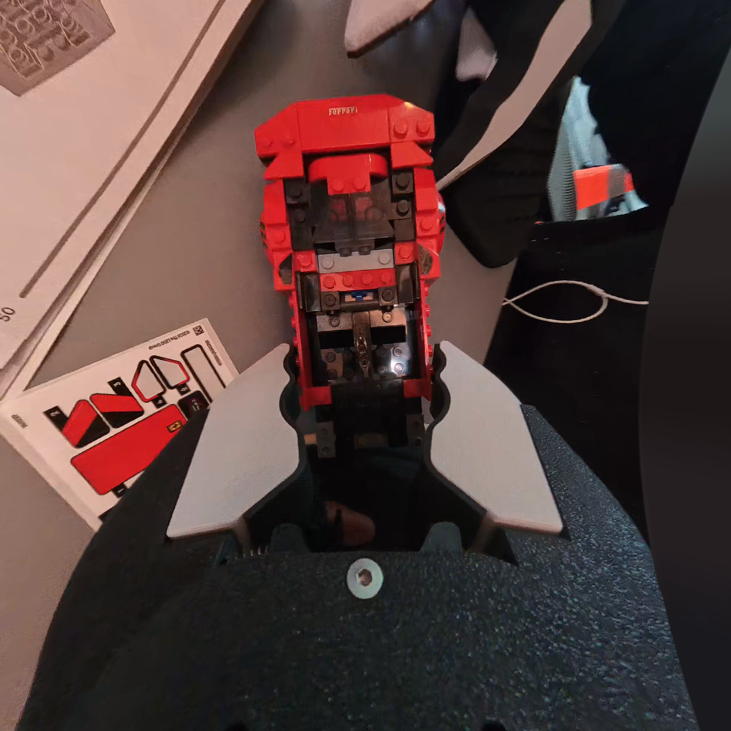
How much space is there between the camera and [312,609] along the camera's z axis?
0.046 metres

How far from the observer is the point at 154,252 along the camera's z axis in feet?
0.360

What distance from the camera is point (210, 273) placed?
122mm

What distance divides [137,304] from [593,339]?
0.281 meters

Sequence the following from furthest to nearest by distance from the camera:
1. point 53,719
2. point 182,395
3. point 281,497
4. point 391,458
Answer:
1. point 391,458
2. point 182,395
3. point 281,497
4. point 53,719

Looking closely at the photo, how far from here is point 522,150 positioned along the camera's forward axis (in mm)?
234

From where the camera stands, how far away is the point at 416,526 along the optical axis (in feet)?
0.578

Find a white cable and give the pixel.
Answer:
(562, 304)

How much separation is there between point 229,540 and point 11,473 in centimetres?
8.4

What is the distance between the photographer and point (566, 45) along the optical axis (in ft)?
0.427

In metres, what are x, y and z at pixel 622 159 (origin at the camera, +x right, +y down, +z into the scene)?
(0.236, -0.189, 0.282)

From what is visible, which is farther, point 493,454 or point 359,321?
point 359,321

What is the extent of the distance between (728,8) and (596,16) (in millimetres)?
169

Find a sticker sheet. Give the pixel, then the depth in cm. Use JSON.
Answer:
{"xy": [118, 415], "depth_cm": 10.7}

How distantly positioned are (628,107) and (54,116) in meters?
0.374

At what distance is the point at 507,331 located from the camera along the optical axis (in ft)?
0.906

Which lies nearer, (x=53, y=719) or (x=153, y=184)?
(x=53, y=719)

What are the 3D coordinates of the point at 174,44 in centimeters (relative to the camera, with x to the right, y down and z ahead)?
(-6.1, -10.2, 9.8)

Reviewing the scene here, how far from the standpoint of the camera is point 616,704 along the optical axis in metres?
0.038
